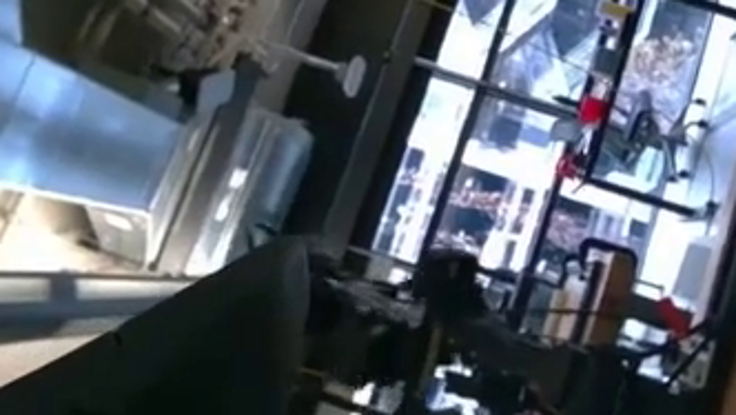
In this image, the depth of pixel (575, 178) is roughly 4.301 meters.
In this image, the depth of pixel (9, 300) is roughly 2.630 meters.
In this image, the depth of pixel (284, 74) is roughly 4.902 meters.
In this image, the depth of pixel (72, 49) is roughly 3.318 meters.
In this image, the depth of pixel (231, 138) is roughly 4.230 meters.
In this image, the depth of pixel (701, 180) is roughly 3.772 meters.
